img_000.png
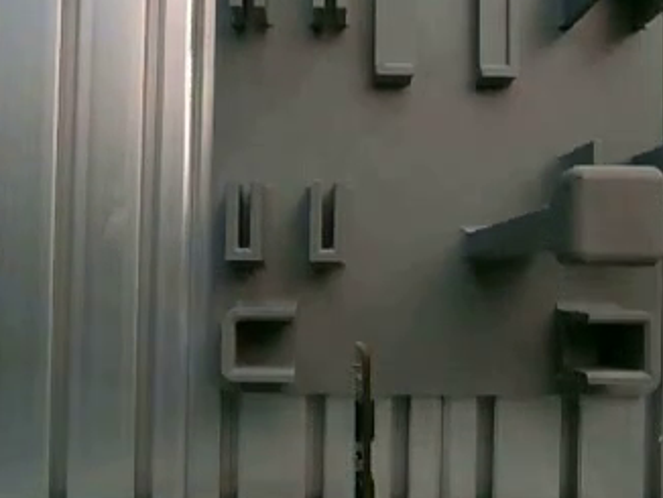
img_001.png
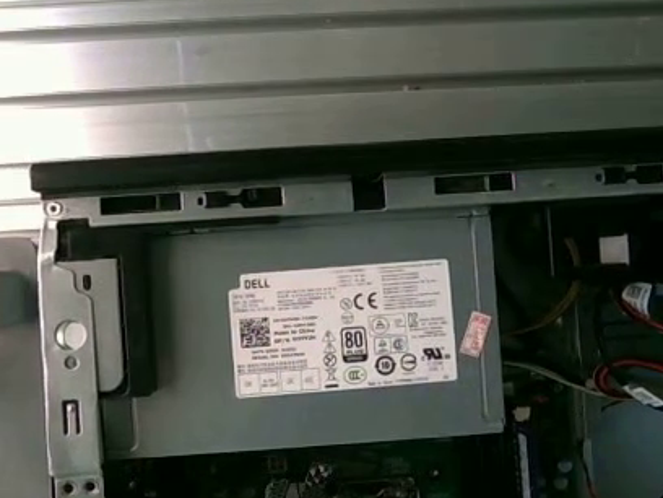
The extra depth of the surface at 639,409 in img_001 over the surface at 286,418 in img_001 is eighteen centimetres.
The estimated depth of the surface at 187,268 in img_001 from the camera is twenty-two centimetres.
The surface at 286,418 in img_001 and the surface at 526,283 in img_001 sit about twenty-two centimetres from each other.
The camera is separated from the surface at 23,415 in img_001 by thirty-five centimetres.
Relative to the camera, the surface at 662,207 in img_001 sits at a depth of thirty-two centimetres.
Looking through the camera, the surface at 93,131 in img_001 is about thirty-seven centimetres away.
